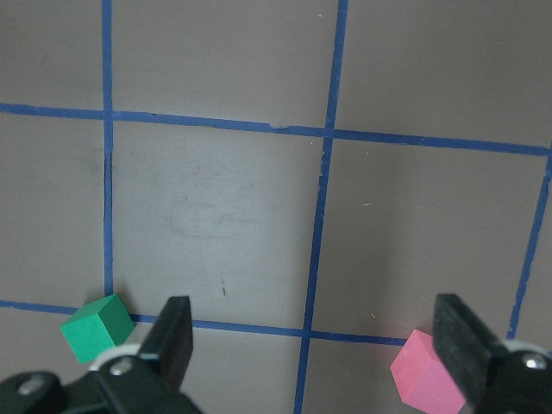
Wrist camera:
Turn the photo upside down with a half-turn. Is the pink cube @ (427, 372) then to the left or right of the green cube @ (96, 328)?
left
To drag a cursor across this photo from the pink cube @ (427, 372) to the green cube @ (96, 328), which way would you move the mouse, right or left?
left
